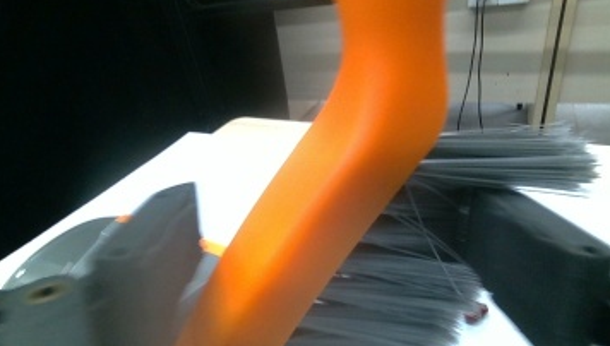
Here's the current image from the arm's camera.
1. need distance the spot at (x=223, y=161) to the spot at (x=38, y=276)
A: 121 mm B: 224 mm
B
2. For this image, determine the depth of the spot at (x=175, y=160).
A: 236 mm B: 1026 mm C: 492 mm D: 2139 mm
C
3. Range to the spot at (x=586, y=52)?
A: 2451 mm B: 1158 mm C: 10971 mm D: 5186 mm
B
